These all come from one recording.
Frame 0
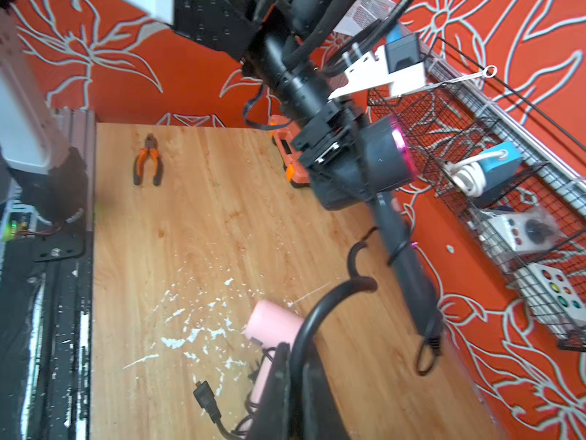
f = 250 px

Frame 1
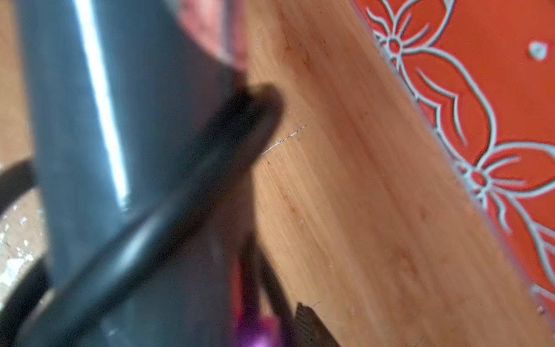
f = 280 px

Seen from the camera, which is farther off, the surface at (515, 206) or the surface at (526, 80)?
surface at (515, 206)
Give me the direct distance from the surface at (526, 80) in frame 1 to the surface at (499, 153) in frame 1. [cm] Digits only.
9.5
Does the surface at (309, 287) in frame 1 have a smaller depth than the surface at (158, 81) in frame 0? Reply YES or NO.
YES
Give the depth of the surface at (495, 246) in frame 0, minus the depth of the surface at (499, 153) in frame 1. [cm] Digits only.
-6.2
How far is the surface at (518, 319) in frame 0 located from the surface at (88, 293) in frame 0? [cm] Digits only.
83.8
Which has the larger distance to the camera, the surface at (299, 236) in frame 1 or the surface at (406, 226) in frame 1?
surface at (406, 226) in frame 1
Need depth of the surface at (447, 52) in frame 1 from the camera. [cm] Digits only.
45.5
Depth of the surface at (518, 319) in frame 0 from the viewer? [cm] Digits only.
51.0
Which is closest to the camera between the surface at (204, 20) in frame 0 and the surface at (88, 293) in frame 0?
surface at (204, 20) in frame 0
